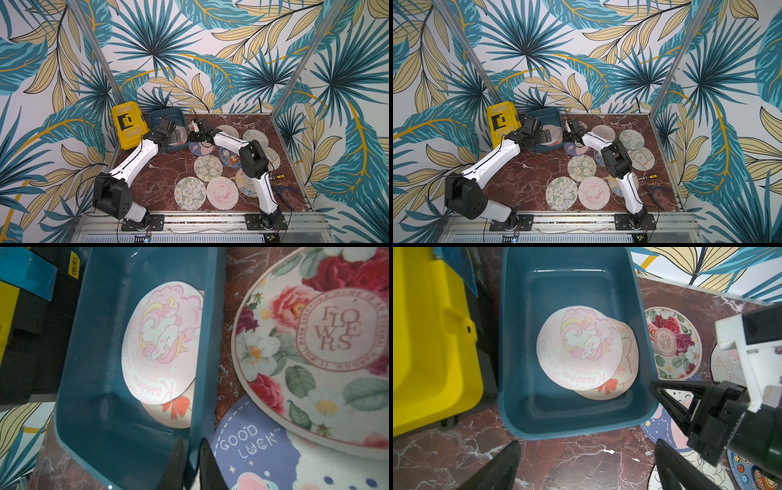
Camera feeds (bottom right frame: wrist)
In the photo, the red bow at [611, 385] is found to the right of the gripper.
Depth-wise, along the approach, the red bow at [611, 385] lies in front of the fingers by 0.164 meters.
